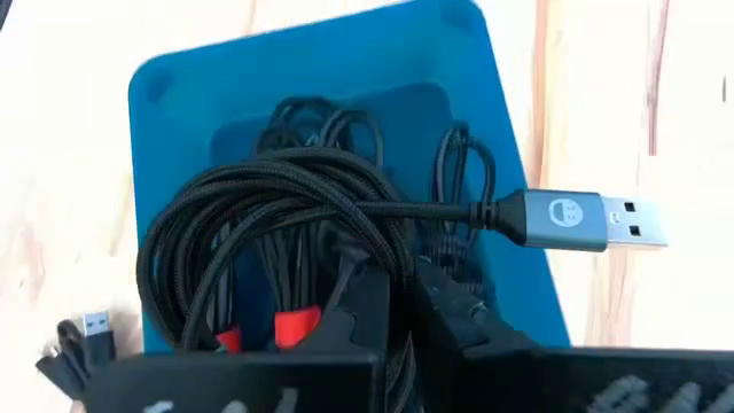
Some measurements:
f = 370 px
**what depth is the braided coil located at <395, 239> at**
100 mm

**Estimate the distance between the camera and the point at <240, 26>.**
271 mm

**The point at <389, 241> vs the point at <201, 59>, which is nearer the lens?**
the point at <389, 241>

**Which would the camera see as farther away: the point at <637, 113> or the point at <102, 98>?**
the point at <102, 98>

**Guess how far the point at <237, 211> is from the lens.**
111 mm

**Give the depth of the point at <159, 312> relative to the camera.**
107 mm

**If I drew a straight line from the point at <102, 98> to the braided coil located at <395, 239>, how long would it be?**
278 mm

